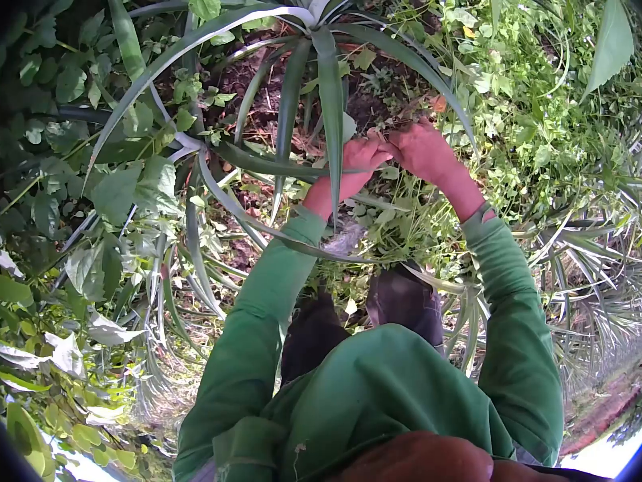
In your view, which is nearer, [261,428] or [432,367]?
[261,428]

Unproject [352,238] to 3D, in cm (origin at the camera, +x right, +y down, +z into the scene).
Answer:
(10.4, -0.9, 82.0)

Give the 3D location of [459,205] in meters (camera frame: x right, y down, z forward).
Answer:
(0.211, -0.052, 0.330)

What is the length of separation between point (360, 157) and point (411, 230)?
13.78 inches

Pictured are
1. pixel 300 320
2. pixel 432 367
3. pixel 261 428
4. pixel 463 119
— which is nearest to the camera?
pixel 261 428

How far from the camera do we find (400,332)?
252 mm

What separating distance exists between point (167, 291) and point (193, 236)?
0.34 metres

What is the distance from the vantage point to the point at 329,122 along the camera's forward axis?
296mm

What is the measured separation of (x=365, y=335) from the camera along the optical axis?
262 millimetres

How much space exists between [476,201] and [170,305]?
94.4 cm

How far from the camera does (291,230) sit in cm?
37.7

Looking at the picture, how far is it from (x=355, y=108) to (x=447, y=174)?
0.42 m

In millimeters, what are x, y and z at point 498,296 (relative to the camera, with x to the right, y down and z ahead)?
(272, 89, 299)

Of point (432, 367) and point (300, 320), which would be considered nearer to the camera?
point (432, 367)

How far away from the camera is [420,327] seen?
0.52 metres

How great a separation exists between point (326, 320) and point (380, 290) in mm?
244

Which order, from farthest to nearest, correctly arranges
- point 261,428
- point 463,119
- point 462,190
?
1. point 463,119
2. point 462,190
3. point 261,428

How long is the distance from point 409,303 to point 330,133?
1.553 feet

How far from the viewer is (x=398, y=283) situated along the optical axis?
0.66 m

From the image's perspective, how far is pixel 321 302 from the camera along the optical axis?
0.88 m

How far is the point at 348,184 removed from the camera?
407 millimetres

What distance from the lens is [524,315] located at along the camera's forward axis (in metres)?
0.23
